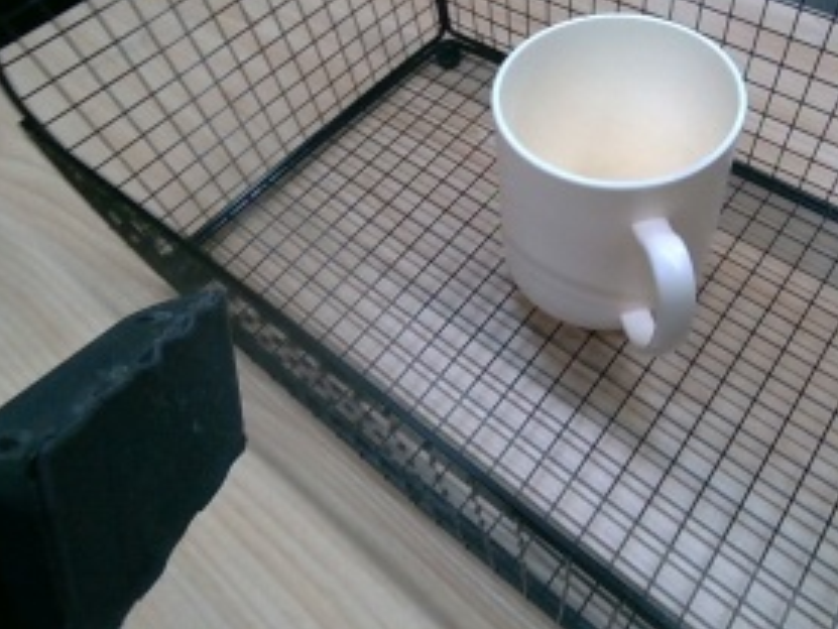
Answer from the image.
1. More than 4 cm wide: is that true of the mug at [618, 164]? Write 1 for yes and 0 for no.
1
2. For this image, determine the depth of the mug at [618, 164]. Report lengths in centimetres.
Around 27.6 cm.
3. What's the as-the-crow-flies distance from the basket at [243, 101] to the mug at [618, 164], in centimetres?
Around 22.6 cm.
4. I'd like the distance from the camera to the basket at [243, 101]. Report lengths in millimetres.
Around 374 mm.
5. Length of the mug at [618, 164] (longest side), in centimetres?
Around 11.3 cm.
